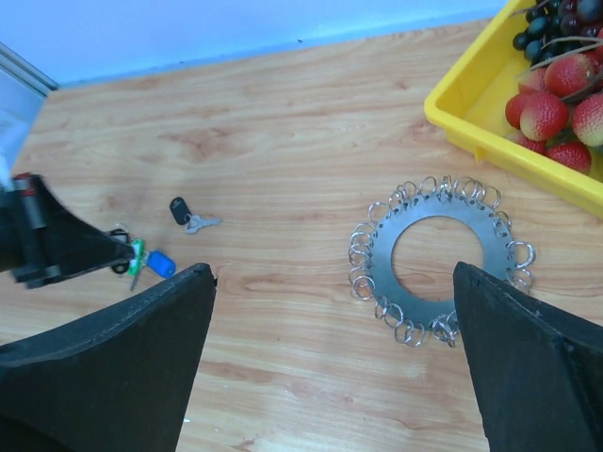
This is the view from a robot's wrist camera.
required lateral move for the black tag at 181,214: Left
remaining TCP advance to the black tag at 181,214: 0.261 m
